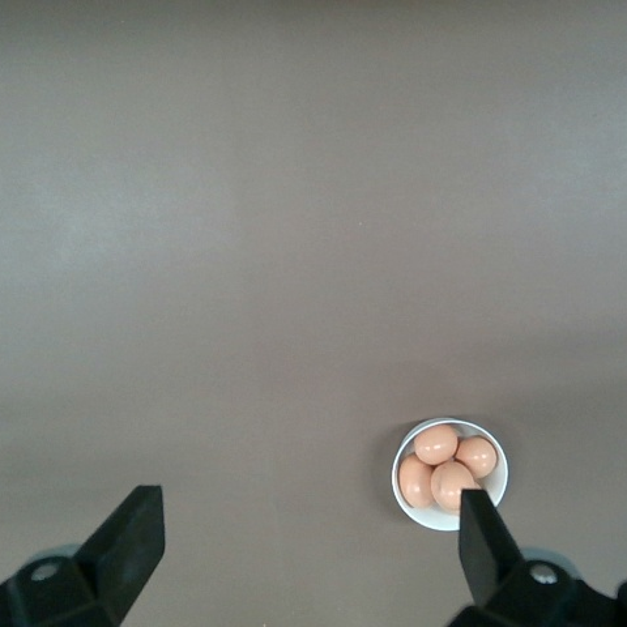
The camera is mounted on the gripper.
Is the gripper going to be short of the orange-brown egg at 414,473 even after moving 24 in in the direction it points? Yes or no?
no

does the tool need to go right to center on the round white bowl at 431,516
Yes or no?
yes

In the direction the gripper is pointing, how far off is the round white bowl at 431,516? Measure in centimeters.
33.3 cm

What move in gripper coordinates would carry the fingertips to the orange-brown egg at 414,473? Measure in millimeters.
right 80 mm, down 140 mm, forward 334 mm

